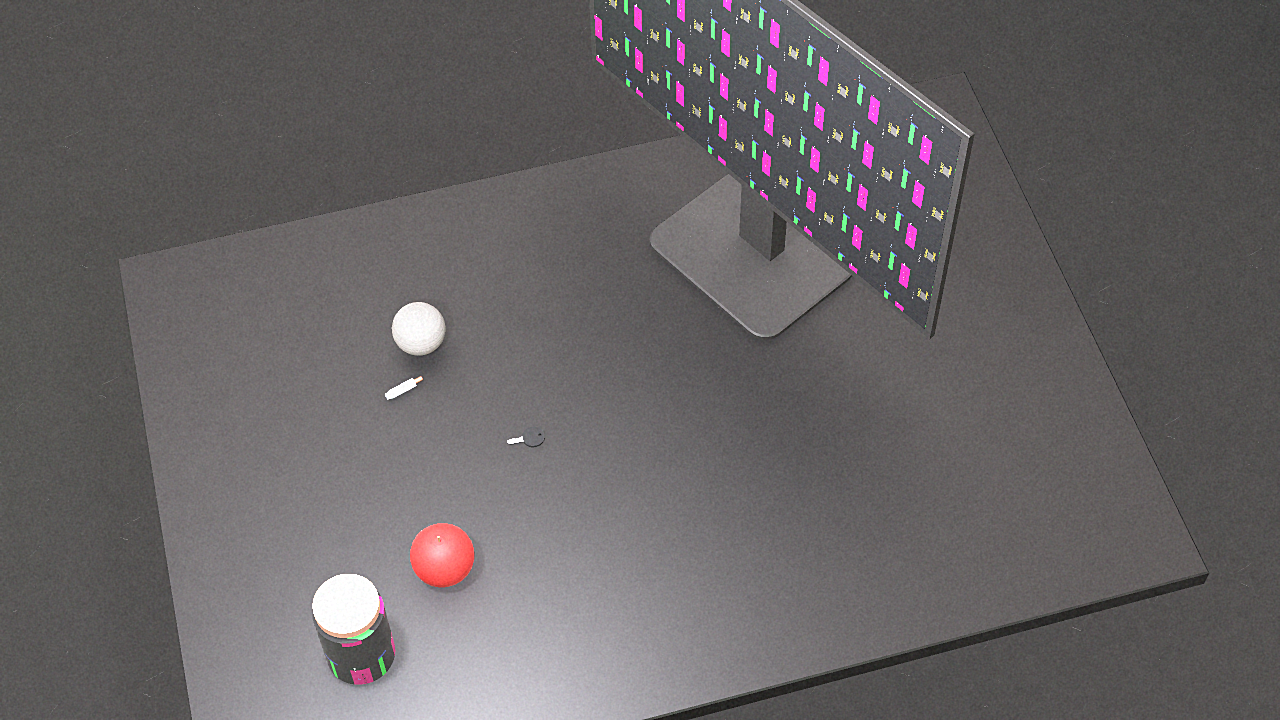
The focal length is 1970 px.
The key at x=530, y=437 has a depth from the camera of 2.30 m.
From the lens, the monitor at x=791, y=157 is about 2.22 m away.
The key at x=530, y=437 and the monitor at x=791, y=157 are 0.45 m apart.
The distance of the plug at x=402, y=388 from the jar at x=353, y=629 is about 0.39 m.
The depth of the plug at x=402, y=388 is 2.34 m.
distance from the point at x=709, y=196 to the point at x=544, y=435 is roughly 0.40 m
